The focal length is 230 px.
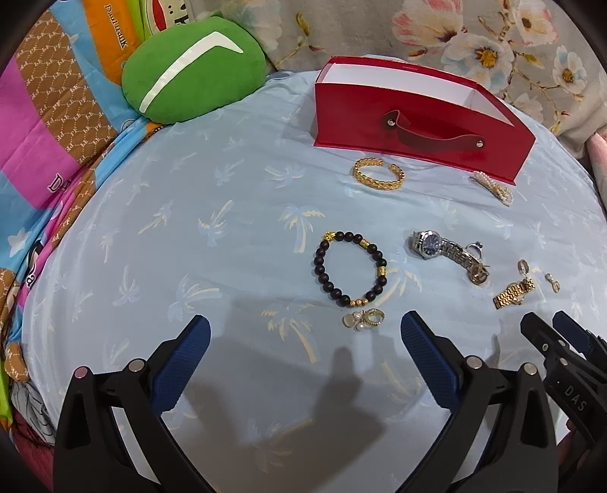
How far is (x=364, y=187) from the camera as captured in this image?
0.786 feet

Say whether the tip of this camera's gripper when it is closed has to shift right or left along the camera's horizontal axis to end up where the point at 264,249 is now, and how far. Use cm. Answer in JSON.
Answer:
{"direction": "left", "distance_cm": 3.4}

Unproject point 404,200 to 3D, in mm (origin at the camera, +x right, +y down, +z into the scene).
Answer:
(106, -47, 226)

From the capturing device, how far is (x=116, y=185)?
0.985ft

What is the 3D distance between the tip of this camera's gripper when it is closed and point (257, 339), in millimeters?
54

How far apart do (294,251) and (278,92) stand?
41.0 cm

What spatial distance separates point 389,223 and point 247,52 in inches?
21.28

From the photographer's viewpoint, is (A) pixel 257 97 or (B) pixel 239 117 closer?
(B) pixel 239 117

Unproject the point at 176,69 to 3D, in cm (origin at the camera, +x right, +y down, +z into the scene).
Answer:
(-27.4, -38.1, 34.0)

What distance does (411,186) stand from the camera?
24.1 centimetres

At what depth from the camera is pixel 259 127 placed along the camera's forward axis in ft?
1.128

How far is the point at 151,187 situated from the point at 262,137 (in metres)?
0.184

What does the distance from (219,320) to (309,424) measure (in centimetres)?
10.3

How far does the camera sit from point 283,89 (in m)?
0.429

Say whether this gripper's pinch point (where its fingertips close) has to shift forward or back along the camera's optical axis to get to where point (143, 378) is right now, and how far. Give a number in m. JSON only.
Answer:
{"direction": "back", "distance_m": 0.074}

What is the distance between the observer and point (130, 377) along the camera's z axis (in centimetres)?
5.3

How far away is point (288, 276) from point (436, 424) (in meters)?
0.165

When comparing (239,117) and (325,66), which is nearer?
(325,66)

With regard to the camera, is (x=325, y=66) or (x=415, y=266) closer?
(x=415, y=266)

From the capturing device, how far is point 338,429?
116 mm

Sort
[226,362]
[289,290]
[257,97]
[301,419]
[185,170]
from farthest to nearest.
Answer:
[257,97]
[185,170]
[289,290]
[226,362]
[301,419]

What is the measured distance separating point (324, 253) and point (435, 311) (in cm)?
10.4

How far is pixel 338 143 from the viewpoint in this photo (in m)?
0.294

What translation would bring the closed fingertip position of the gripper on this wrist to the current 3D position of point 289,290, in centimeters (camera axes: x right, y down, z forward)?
(-1.1, 0.0, 4.9)

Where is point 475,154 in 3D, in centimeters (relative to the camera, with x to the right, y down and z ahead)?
(23.8, -12.6, 23.9)

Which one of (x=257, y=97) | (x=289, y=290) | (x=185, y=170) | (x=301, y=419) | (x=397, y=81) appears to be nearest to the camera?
(x=301, y=419)

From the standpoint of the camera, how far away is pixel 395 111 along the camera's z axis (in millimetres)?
229
